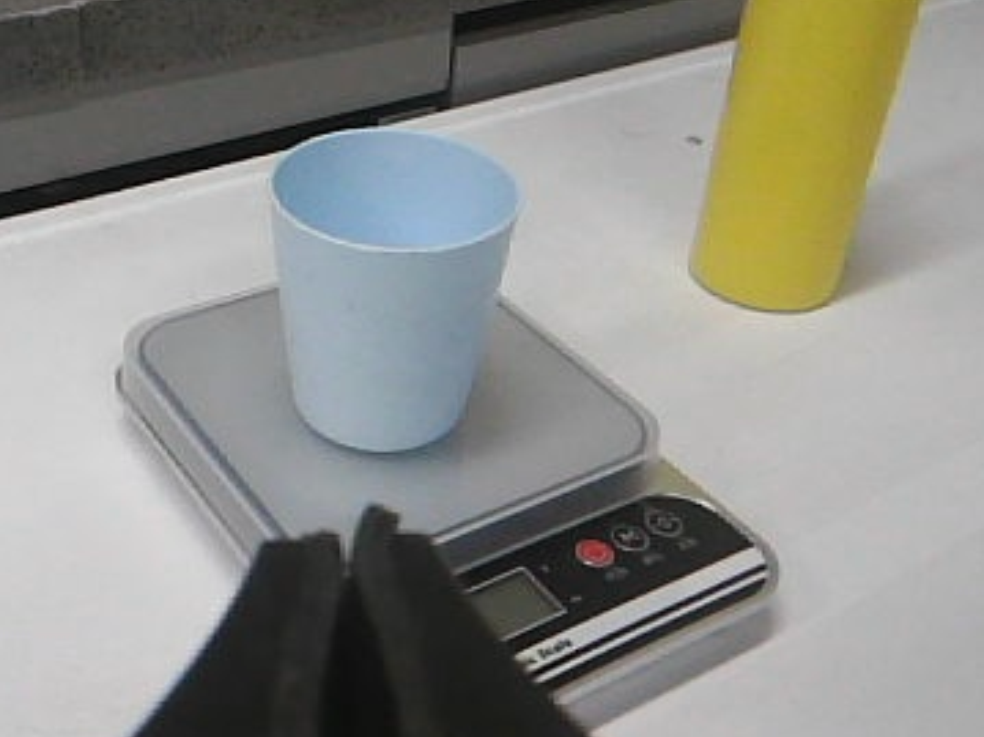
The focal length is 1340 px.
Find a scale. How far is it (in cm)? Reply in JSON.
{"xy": [618, 579], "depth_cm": 40.9}
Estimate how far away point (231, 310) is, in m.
0.49
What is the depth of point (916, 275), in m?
0.61
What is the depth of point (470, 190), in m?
0.43
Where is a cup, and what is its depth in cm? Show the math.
Position in the image: (390, 217)
Opposite edges: (396, 130), (396, 450)
Size in the image = 450 - 130 = 320 px
Physical size ≈ 10.3 cm
Distance = focal length · physical size / size in the image = 1340 · 10.3 / 320 = 43.1 cm
